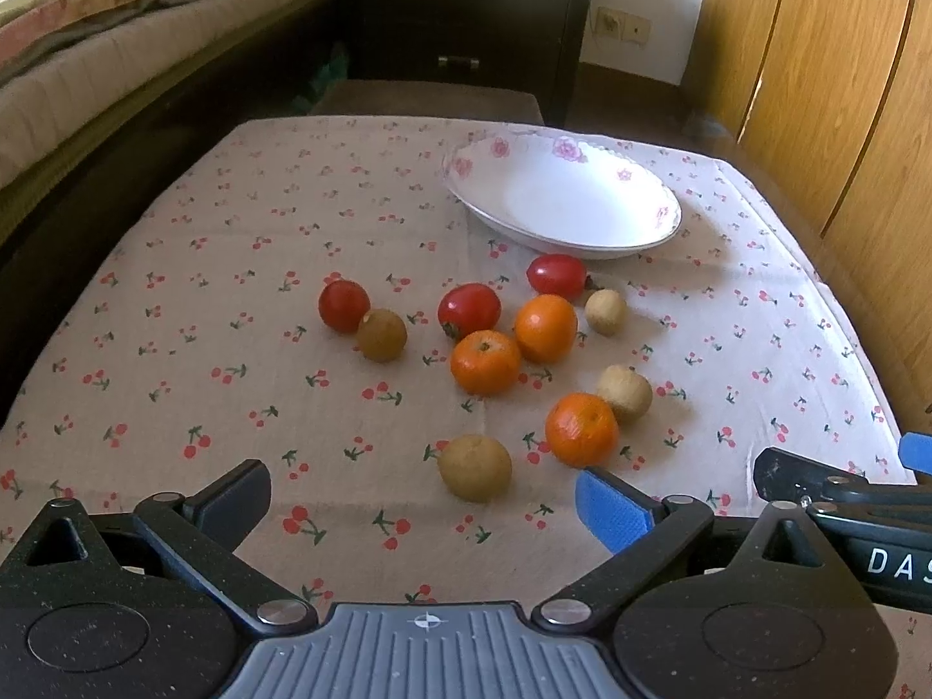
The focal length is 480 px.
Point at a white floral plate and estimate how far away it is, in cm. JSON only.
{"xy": [565, 195], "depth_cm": 37.1}
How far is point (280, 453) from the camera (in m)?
0.211
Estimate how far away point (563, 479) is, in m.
0.211
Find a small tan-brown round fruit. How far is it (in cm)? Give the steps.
Pixel: (476, 468)
Endpoints: (460, 436), (491, 499)
Size in pixels = sqrt((491 - 460)**2 + (499 - 436)**2) = 70 px
Real size ~ 3.0 cm
Distance = focal length * real size / size in pixels = 480 * 3.0 / 70 = 20.6 cm
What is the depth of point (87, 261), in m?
0.287
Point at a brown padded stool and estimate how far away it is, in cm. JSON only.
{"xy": [422, 99], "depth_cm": 53.6}
